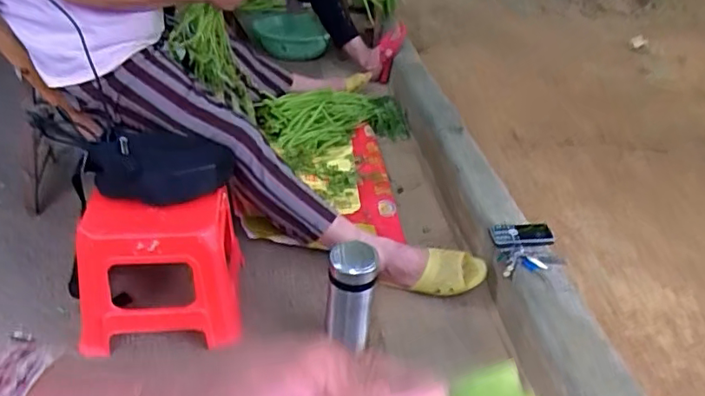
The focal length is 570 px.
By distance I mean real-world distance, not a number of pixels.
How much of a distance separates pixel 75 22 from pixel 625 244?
4.015 ft

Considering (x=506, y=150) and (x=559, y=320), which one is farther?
(x=506, y=150)

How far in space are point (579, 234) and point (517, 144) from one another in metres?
0.379

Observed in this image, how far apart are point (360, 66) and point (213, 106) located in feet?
3.383

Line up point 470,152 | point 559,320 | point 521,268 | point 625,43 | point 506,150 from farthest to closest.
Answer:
point 625,43, point 506,150, point 470,152, point 521,268, point 559,320

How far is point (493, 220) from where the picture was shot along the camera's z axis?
1.279 meters

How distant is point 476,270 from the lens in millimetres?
1138

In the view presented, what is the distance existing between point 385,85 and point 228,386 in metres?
1.787

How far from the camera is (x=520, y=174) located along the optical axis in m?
1.478

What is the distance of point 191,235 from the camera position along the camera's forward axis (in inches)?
37.91

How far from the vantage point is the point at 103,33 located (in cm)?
118.9

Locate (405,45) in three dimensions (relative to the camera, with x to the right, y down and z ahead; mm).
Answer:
(159, -455, 1702)

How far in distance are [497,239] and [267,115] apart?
817 millimetres

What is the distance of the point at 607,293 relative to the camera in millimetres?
1086

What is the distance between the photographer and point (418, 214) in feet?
4.673

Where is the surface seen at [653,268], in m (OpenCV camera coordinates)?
(0.613, 0.144, 1.162)

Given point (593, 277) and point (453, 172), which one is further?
point (453, 172)

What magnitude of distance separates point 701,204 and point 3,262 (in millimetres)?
1604

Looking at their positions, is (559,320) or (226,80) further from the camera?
(226,80)

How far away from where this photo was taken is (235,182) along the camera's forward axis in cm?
118.9

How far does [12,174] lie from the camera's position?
4.844ft

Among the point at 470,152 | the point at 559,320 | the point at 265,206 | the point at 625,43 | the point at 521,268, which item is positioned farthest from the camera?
the point at 625,43

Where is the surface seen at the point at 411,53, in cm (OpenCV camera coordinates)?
(17.7, -43.0, 169.8)
